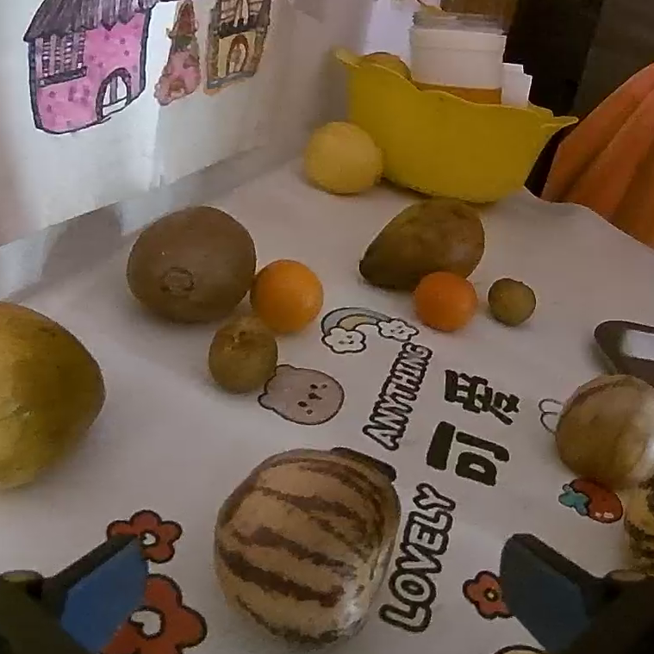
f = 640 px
Versus the large yellow-green fruit at [0, 393], is the kiwi at [191, 262] further right or further left in the image?
Answer: right
Answer right or left: where is the large yellow-green fruit at [0, 393] relative to the white jar at [457, 47] in the photo?
Answer: left
Tell me whether the kiwi at [191, 262] is left or right of the brown-striped melon at [306, 549] in the image.
Answer: left
Is the large yellow-green fruit at [0, 393] to the left or right of the yellow round fruit at [343, 157] in the image?
Answer: left
Is the yellow round fruit at [343, 157] more than 3 centimeters in width?
Answer: Yep
Compared to the yellow bowl at [444, 138], is the yellow round fruit at [343, 157] more to the left or to the right in this photo?
Answer: left
with the large yellow-green fruit at [0, 393] as reference, is the brown-striped melon at [306, 549] up or down in the image
Answer: down
Which direction on screen, down or up, brings the kiwi at [191, 262] to the brown-striped melon at [306, 549]?
Answer: down
